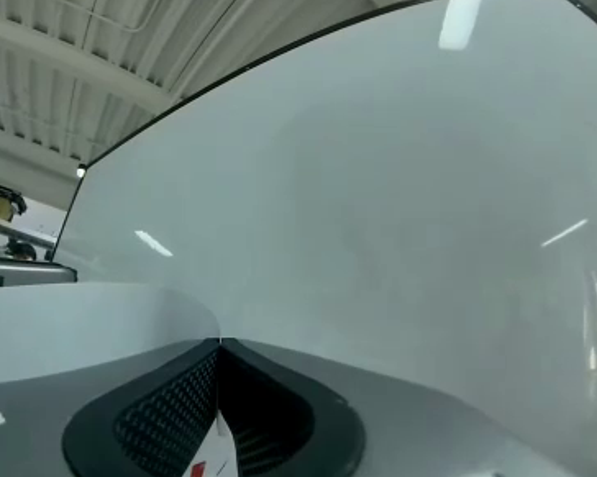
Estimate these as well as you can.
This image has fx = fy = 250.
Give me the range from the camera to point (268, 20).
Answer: 1.202 meters.
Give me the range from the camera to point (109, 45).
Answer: 1.067 meters.
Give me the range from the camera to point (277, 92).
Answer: 0.345 meters.
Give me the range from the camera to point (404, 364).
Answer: 0.185 meters.
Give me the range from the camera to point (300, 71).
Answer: 0.341 meters.
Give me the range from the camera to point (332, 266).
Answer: 0.227 meters.
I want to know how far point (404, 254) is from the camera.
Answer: 0.208 meters.
